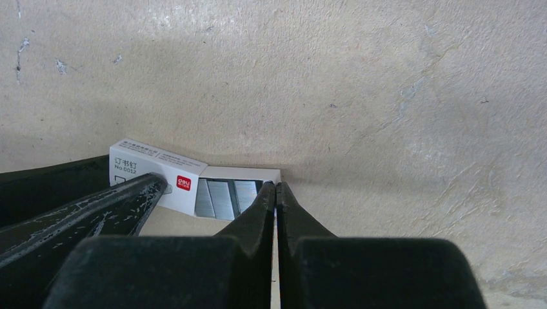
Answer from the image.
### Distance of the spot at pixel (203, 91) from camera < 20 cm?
Yes.

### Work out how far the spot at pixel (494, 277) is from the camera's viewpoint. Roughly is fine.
17 cm.

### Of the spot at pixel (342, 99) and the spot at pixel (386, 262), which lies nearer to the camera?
The spot at pixel (386, 262).

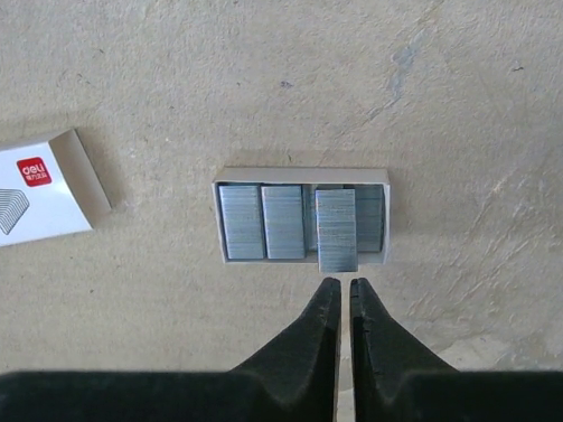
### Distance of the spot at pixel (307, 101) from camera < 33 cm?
Yes.

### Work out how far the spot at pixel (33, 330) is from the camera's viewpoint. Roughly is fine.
21 cm.

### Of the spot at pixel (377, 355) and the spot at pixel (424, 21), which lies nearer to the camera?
The spot at pixel (377, 355).

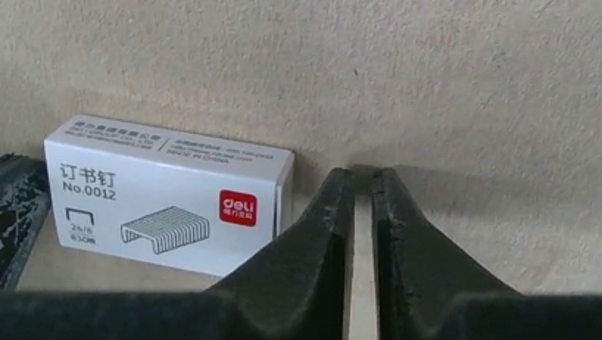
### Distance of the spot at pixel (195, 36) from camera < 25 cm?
Yes.

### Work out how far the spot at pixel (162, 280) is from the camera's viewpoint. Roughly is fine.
19 cm.

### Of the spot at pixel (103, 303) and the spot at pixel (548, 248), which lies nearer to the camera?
The spot at pixel (103, 303).

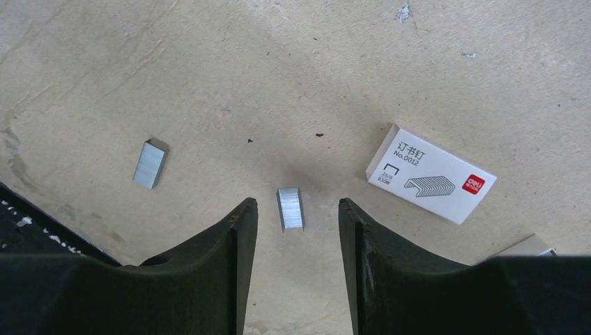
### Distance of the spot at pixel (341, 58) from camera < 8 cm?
No.

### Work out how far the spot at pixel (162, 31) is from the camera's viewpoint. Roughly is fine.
15 cm.

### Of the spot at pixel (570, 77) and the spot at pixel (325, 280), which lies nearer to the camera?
The spot at pixel (570, 77).

